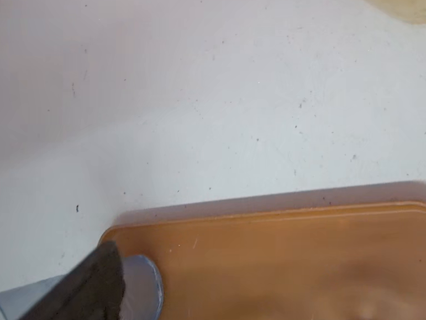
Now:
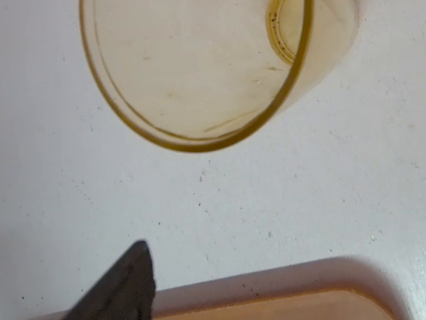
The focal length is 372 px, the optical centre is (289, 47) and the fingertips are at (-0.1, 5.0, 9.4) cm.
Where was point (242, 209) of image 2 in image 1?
[333, 133]
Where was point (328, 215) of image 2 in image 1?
[409, 144]
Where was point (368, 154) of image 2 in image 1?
out of view
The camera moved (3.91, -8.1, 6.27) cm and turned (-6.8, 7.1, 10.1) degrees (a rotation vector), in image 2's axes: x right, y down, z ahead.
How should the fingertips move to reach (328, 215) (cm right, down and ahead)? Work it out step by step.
In image 1: (409, 144)
Lens distortion: small
Without the rotation = (409, 144) rotated by (6.8, -7.1, -10.1) degrees = (369, 79)
Disparity in y = 79 − 215 = -136 px
Pixels from centre = 79 − 47 = 32 px
Depth = (focal length × move down − pixels from centre × move ahead) ÷ disparity = (372 × (-8.1) − 32 × 6.27) ÷ (-136) = (-3013.2 − 200.64) ÷ (-136) = -3213.84 ÷ (-136) = 23.6 cm
Right of the camera ≈ 2.5 cm
Down from the camera ≈ 10.0 cm
From the fingertips = (right, down, depth) − fingertips = (2.5, 10.0, 23.6) − (-0.1, 5.0, 9.4) = (2.6, 5.0, 14.2) cm
Between the fingers? no
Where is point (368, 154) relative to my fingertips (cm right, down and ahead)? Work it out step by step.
In image 1: out of view, so can't triangulate
Depth ≈ 23.2 cm
Right of the camera ≈ 5.0 cm
Down from the camera ≈ 6.3 cm
From the fingertips = (right, down, depth) − fingertips = (5.0, 6.3, 23.2) − (-0.1, 5.0, 9.4) = (5.1, 1.3, 13.8) cm
Between the fingers? no
